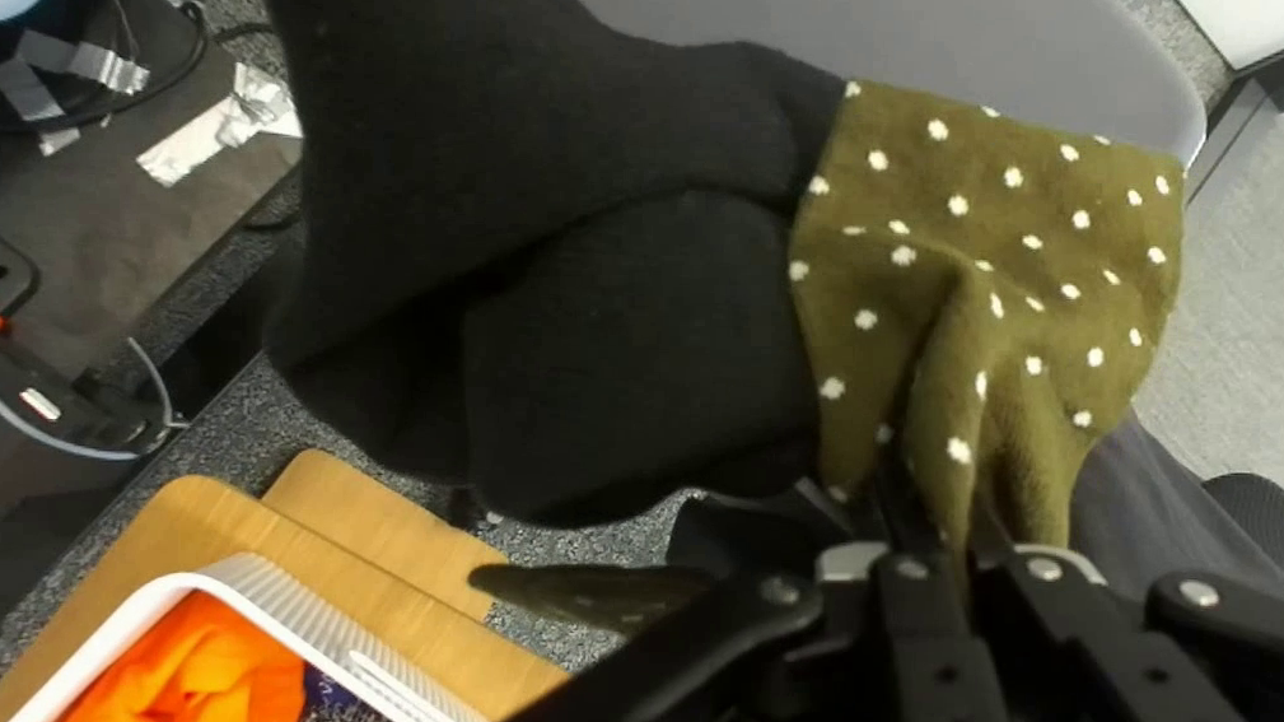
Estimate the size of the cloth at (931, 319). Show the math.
Real size: about 6.7 cm
Edge pixels: (791, 283), (1146, 375)
Size in pixels = sqrt((1146 - 791)^2 + (375 - 283)^2) = 367 px
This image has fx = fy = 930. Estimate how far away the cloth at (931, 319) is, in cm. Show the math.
Depth = focal length * real size / size in pixels = 930 * 6.7 / 367 = 17.0 cm
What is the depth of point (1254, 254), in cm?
176.1
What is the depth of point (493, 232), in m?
0.155
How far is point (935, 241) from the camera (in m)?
0.168
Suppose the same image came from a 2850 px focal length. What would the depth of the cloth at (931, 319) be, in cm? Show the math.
Depth = focal length * real size / size in pixels = 2850 * 6.7 / 367 = 52.0 cm
